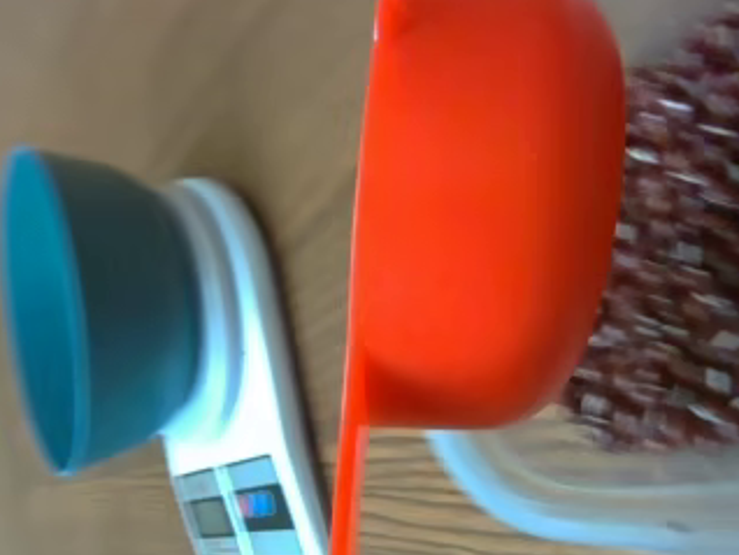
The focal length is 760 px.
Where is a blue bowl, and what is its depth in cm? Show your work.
Position in the image: (94, 244)
Endpoints: (78, 161), (124, 448)
Size in the image = sqrt((124 - 78)**2 + (448 - 161)**2) = 291 px
Actual size ~ 13.5 cm
Distance = focal length * actual size / size in the image = 760 * 13.5 / 291 = 35.3 cm
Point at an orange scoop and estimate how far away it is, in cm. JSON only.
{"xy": [491, 145], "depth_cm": 9.0}
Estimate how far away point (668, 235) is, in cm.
16.6
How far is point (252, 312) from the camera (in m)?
0.364
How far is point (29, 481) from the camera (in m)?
1.031
